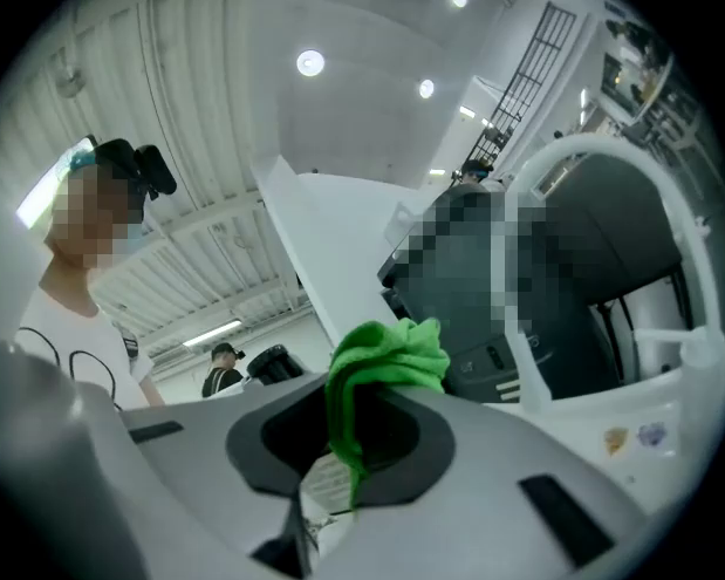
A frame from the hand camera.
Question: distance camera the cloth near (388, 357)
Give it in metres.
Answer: About 0.090 m.

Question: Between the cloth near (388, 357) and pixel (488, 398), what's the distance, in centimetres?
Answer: Roughly 67.6 cm.

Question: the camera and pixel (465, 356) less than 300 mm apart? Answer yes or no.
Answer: no

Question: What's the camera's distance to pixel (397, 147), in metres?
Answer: 4.203 m from the camera.

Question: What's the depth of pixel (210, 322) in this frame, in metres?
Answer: Pixel (210, 322) sits about 2.452 m away.

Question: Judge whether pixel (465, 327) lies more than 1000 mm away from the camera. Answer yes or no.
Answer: no

